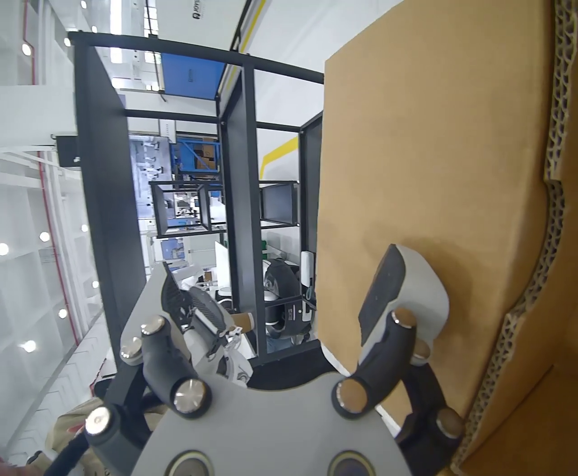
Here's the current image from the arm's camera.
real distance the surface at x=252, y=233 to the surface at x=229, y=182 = 32.3 cm.
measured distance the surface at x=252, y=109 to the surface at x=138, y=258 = 52.3 cm.
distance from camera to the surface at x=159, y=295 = 9.3 cm.
